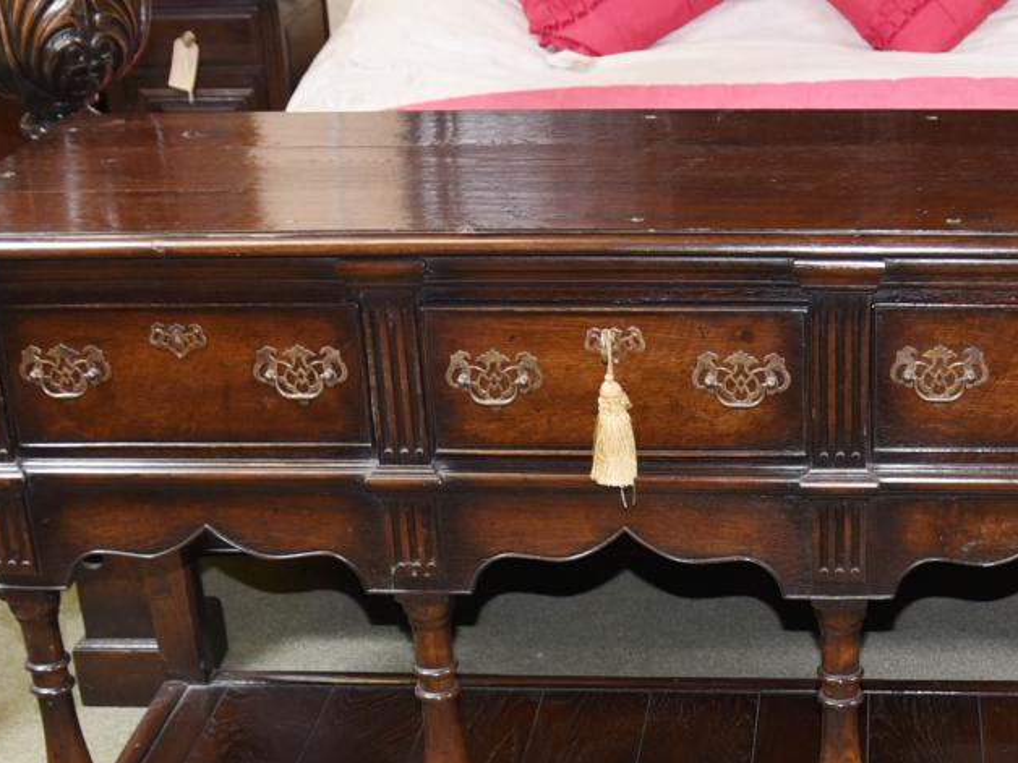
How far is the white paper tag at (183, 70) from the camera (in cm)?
385.5
